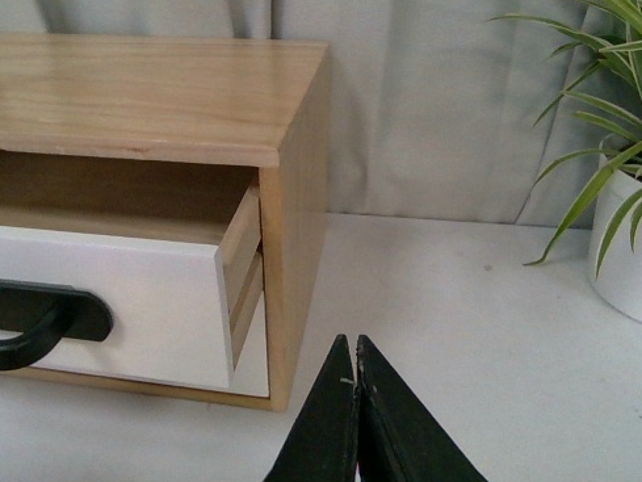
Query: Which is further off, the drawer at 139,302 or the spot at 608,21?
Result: spot at 608,21
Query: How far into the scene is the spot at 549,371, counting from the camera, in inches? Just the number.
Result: 17.2
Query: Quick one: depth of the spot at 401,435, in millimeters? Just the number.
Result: 73
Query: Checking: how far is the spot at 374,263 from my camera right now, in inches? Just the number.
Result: 21.7
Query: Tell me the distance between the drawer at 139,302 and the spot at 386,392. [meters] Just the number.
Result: 0.174
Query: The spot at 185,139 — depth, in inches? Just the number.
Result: 11.0
